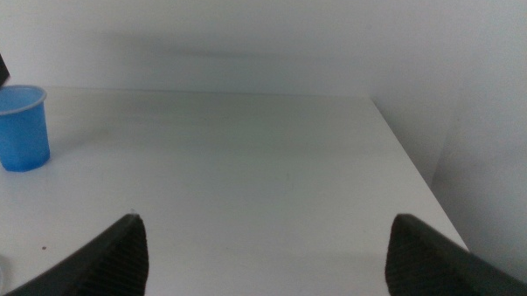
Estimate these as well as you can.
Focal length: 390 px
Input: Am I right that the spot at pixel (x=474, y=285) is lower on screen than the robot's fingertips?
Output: yes
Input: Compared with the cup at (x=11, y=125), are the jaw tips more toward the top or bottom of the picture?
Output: bottom
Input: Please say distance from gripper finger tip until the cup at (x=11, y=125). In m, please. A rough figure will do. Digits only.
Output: 0.37
